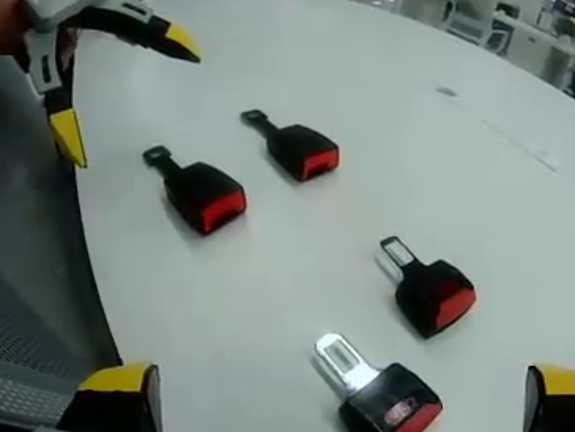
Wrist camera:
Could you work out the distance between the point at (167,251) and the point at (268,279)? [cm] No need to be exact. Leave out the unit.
9
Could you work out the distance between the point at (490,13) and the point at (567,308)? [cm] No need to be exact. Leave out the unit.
331
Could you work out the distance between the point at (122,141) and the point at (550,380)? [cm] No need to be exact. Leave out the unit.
46
